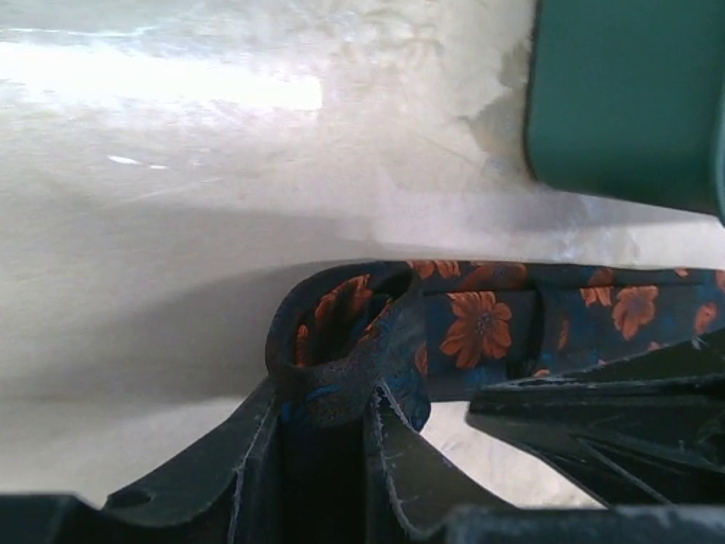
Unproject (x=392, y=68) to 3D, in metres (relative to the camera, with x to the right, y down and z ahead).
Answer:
(0.011, -0.071, 0.199)

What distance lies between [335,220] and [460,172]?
0.203ft

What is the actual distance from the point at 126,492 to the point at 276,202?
12.1cm

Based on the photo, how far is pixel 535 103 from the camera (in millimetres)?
236

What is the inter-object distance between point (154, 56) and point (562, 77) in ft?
0.500

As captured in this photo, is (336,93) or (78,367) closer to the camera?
(78,367)

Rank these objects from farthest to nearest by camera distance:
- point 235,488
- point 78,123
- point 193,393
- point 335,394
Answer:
point 193,393
point 78,123
point 335,394
point 235,488

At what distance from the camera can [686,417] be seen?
145mm

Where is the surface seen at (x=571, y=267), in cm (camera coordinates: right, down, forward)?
(10.0, -0.2, 27.0)

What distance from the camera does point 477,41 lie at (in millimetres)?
220

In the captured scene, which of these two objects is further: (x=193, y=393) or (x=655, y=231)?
(x=655, y=231)

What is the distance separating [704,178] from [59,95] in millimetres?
189

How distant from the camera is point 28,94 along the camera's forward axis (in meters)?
0.137

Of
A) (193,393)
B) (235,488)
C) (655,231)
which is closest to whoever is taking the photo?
(235,488)

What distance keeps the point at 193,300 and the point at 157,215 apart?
0.028 m

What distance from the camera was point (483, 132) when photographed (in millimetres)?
231

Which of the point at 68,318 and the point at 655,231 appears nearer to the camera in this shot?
the point at 68,318

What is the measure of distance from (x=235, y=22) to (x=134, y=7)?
28mm

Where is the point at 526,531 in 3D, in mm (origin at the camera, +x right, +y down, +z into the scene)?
(9, 15, 31)

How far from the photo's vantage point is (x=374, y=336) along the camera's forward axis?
0.127 metres

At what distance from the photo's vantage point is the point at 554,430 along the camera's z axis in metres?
0.173

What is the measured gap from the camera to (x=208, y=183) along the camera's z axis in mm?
168

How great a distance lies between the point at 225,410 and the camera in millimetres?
185
